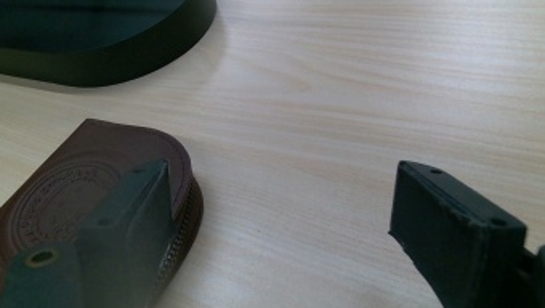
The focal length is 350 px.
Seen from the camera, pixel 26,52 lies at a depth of 22.1 cm.
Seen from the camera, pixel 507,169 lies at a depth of 16.5 cm.
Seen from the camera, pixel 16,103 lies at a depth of 23.5 cm.
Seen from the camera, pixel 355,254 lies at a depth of 14.9 cm.
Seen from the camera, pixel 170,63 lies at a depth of 24.2 cm.
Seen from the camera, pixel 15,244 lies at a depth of 13.6 cm.
